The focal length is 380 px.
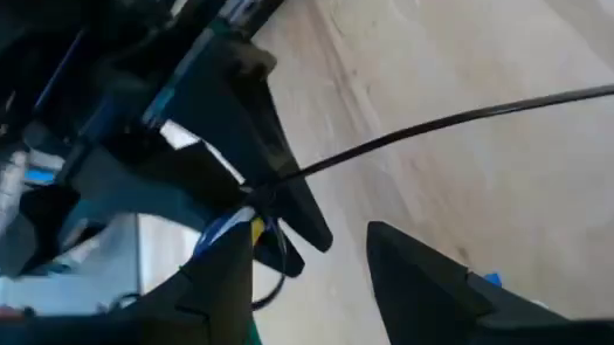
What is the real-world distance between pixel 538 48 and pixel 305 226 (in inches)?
4.92

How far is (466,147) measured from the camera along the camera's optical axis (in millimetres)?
177

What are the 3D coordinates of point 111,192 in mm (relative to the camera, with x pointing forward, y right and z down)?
(127, -68, 7)

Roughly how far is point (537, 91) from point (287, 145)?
107mm

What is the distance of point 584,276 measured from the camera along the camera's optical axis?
0.448 ft

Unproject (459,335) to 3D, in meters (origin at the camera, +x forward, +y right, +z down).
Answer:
(0.062, 0.024, 0.026)

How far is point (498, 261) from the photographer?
0.157m

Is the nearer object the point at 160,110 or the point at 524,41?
the point at 160,110

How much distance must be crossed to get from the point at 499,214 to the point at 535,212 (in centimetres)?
1.3

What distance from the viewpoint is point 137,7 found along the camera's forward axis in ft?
0.362

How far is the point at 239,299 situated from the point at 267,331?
0.190m

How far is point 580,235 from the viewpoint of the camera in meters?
0.140

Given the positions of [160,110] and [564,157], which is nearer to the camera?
[160,110]

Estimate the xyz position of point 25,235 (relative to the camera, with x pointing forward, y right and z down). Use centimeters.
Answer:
(13.2, -10.4, 2.3)

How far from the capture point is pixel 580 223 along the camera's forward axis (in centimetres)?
14.1

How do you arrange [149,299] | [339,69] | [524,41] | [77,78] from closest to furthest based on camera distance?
[149,299] < [77,78] < [524,41] < [339,69]

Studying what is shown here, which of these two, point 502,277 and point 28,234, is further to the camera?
point 502,277

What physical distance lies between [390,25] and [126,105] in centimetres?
16.3

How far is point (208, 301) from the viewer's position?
60 mm

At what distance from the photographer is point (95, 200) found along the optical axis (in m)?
0.130

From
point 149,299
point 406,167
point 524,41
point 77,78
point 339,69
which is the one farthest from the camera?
point 339,69

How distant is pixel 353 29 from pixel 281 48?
0.074 metres

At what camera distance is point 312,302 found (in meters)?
0.220
